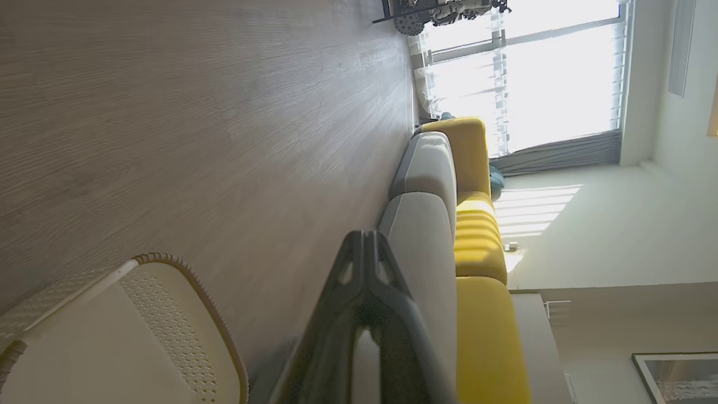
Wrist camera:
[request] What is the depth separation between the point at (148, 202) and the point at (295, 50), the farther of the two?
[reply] It's 510 millimeters deeper.
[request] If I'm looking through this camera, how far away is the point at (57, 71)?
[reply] It's roughly 420 millimeters from the lens.
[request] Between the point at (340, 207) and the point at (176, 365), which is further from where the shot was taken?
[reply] The point at (340, 207) lies farther out.
